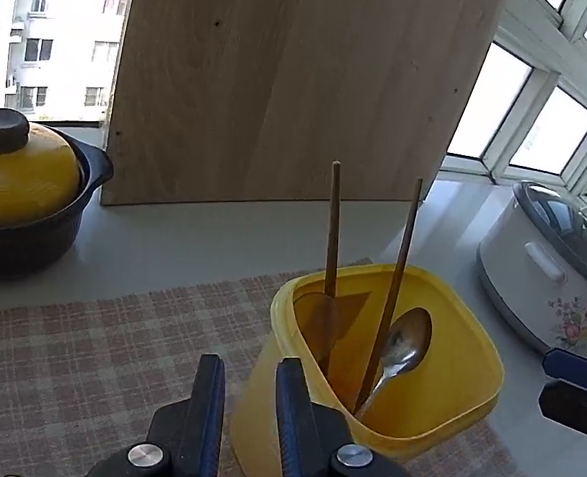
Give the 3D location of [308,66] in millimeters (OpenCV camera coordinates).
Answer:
(20, -196, 484)

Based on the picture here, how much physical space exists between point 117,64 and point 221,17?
11.0 centimetres

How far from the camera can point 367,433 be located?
18.2 centimetres

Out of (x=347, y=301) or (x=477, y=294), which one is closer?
(x=347, y=301)

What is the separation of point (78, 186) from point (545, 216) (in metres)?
0.580

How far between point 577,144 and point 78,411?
1772mm

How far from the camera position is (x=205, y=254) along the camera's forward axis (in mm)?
448

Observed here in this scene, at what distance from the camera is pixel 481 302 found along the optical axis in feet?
1.935

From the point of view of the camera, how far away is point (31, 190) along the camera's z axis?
0.295 meters

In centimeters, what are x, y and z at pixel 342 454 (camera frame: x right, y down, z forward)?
(1.0, 4.1, 7.8)

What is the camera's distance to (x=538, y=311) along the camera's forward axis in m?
0.514

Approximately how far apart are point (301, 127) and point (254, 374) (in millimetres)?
348

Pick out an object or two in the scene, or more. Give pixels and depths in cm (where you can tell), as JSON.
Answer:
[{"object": "yellow-lidded black pot", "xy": [1, 192], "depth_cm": 27.8}, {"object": "metal spoon", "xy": [405, 343], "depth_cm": 30.9}, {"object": "yellow plastic container", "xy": [434, 423]}, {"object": "large wooden board", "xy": [290, 19], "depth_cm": 43.5}, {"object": "white rice cooker", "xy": [564, 264], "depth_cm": 47.8}]

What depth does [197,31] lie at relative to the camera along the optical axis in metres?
0.390

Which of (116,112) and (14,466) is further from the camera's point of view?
(116,112)

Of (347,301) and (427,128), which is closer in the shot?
(347,301)

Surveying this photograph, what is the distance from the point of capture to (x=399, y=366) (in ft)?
1.006

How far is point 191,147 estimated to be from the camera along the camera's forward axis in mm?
466
